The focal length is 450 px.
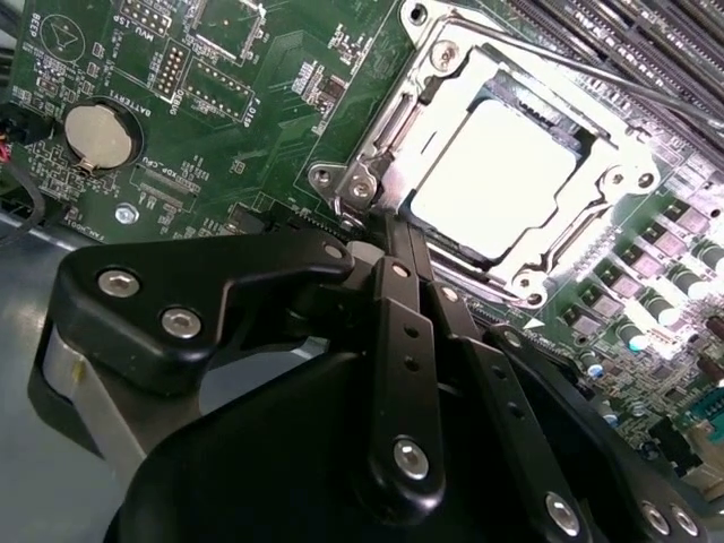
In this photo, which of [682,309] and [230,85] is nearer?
[230,85]

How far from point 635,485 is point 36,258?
0.576 ft

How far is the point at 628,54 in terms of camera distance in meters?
0.130

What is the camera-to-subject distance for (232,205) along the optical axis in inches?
6.09

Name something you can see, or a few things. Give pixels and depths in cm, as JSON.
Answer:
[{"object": "cpu", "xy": [494, 180], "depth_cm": 14.2}, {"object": "coin battery", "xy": [97, 135], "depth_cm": 13.6}]

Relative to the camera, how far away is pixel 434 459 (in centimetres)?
6.5

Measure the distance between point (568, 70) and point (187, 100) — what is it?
11.6 centimetres

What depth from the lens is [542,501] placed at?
0.065 meters

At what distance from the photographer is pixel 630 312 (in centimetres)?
17.8

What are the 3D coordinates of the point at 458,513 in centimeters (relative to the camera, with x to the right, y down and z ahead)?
(1.5, 3.7, 6.7)

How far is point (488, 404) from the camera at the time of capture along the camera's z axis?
8.2 cm

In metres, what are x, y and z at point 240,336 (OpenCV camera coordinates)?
(-0.026, 0.014, 0.096)

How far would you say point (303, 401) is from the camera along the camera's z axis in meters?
0.073

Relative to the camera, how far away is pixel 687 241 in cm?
16.1

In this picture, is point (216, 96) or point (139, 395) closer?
point (139, 395)

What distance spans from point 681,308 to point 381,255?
0.130 meters

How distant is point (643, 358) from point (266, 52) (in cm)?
18.9

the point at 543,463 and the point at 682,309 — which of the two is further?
the point at 682,309
